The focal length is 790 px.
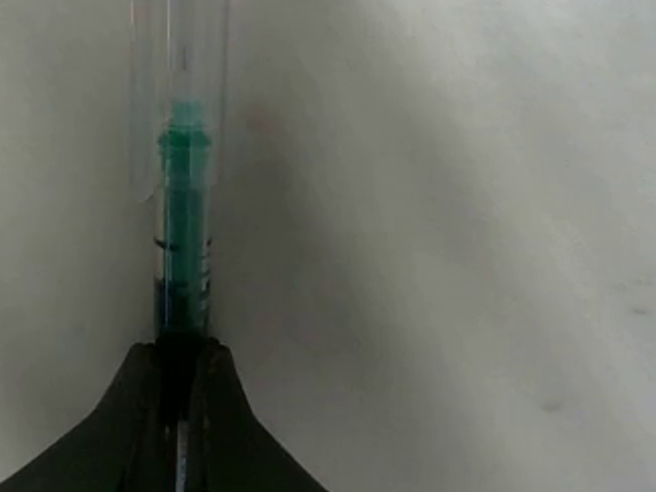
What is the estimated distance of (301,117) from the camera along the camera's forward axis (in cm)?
13.3

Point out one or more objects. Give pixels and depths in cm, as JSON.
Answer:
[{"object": "green pen", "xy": [182, 184], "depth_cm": 12.9}]

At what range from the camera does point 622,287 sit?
145 mm

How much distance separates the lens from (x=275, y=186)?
13.7 centimetres

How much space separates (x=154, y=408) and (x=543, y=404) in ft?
0.26

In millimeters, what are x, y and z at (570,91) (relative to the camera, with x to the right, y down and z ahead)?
(38, -25, 133)

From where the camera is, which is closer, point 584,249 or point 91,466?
point 91,466

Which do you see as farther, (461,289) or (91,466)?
(461,289)

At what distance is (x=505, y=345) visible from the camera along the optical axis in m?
0.15

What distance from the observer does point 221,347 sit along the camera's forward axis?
14.1 cm

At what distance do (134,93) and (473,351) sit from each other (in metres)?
0.08

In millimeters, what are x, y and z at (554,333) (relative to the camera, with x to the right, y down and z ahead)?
(40, 16, 148)

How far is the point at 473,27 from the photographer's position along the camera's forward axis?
12.9 centimetres

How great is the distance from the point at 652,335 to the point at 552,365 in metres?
0.02

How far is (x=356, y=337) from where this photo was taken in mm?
147

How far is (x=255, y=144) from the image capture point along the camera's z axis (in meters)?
0.13

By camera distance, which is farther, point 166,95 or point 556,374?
point 556,374

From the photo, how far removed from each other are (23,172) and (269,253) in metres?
0.05
